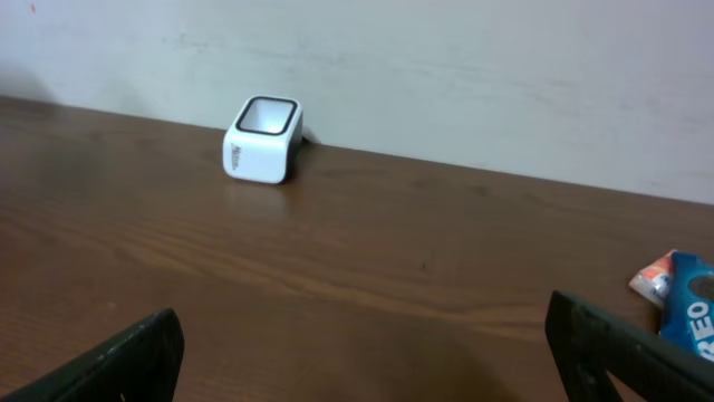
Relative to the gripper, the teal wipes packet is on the right.
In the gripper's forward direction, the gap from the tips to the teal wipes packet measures 16.3 centimeters.
